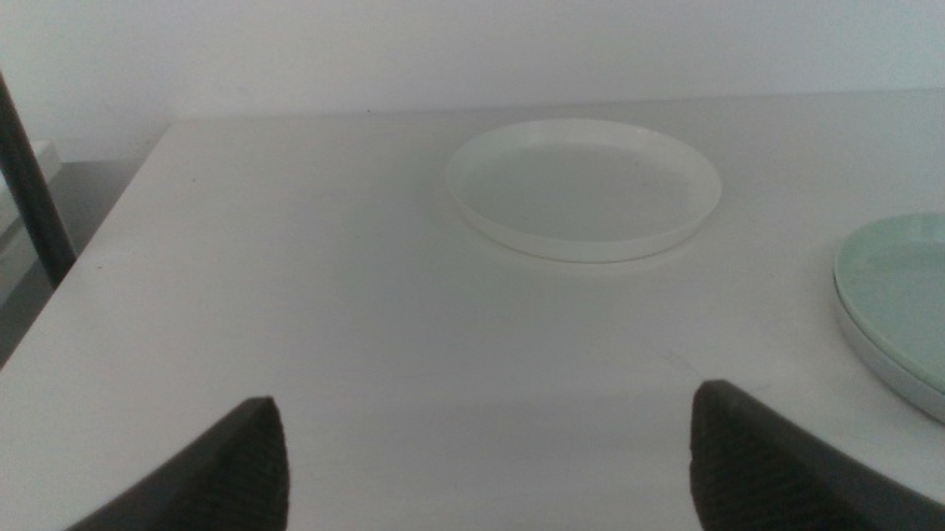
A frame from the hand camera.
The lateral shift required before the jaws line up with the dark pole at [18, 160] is 0.25 m to the left.
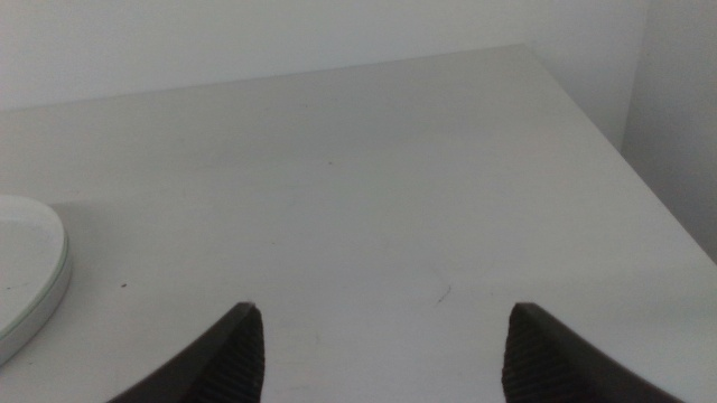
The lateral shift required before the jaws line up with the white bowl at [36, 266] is 0.23 m to the left.
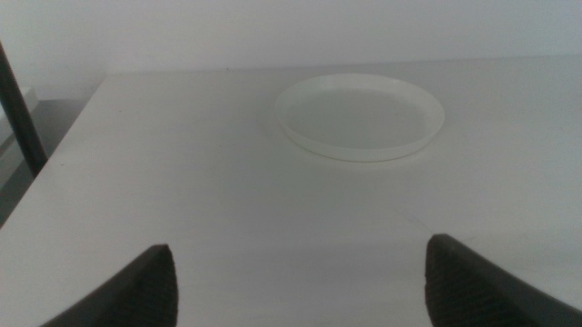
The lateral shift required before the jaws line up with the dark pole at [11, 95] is 0.25 m to the left.
